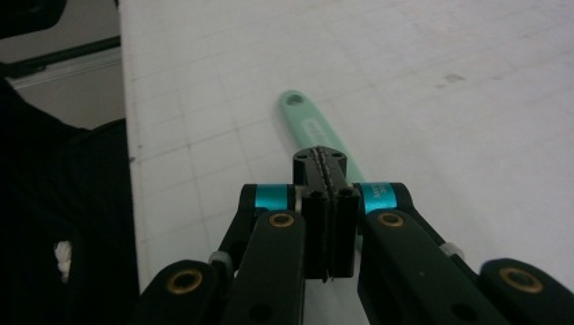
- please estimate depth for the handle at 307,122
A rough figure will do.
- 5 inches
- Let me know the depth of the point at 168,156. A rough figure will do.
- 5 inches
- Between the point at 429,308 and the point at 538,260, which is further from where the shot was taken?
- the point at 538,260
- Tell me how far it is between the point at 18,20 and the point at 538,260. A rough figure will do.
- 16 inches
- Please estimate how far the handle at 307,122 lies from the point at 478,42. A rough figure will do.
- 4 inches
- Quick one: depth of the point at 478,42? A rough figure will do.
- 6 inches
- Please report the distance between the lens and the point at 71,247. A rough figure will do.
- 8 inches
